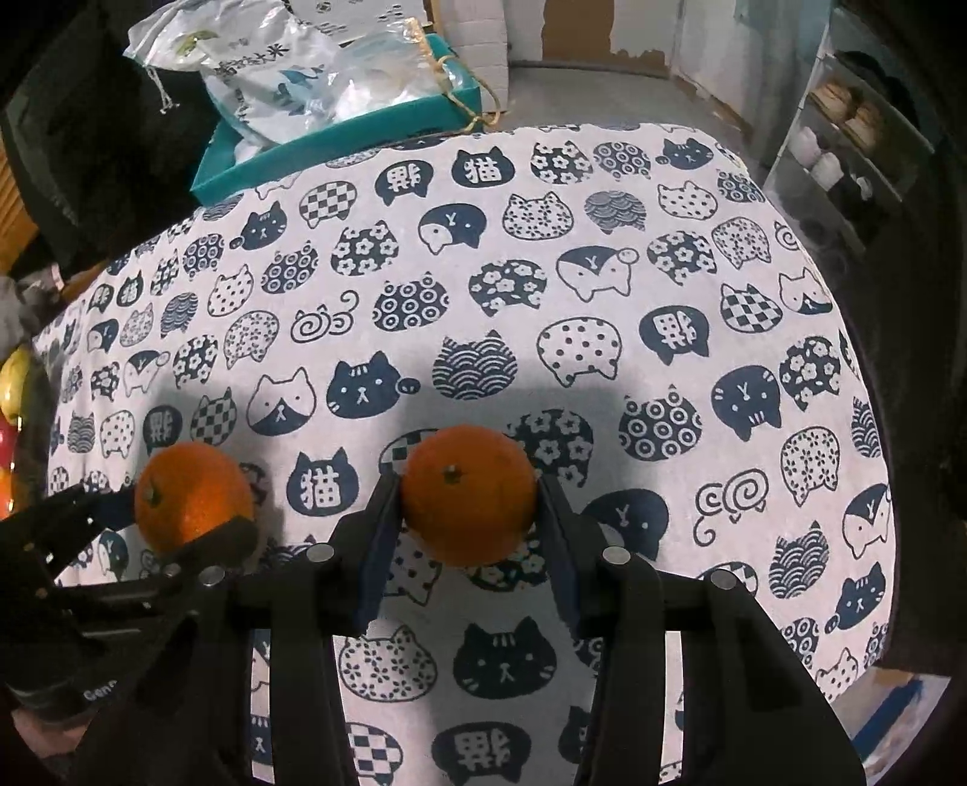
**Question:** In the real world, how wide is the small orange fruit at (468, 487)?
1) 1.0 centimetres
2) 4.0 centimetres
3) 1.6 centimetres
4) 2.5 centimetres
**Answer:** 2)

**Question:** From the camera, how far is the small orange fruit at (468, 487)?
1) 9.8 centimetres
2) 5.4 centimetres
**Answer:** 1)

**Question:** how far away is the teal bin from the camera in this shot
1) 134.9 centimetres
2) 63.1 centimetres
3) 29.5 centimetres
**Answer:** 3)

